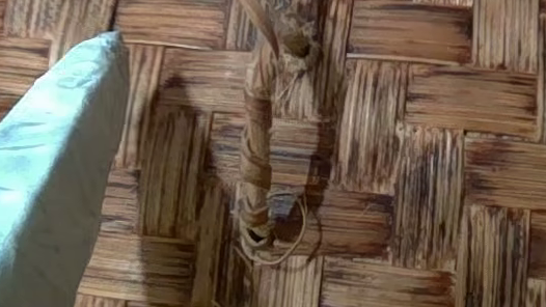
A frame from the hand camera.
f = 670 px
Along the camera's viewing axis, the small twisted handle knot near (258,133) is 14cm out.
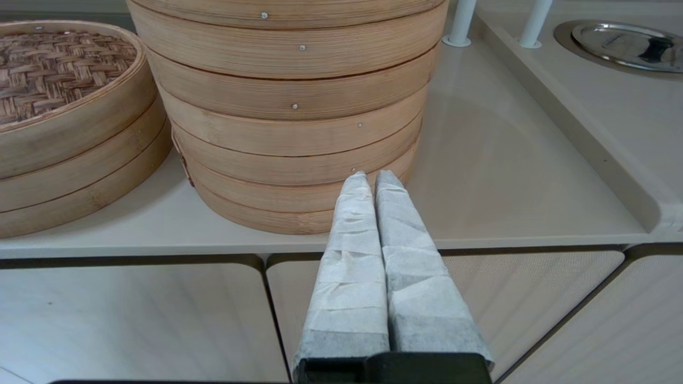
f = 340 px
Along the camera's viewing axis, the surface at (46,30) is 45cm out.
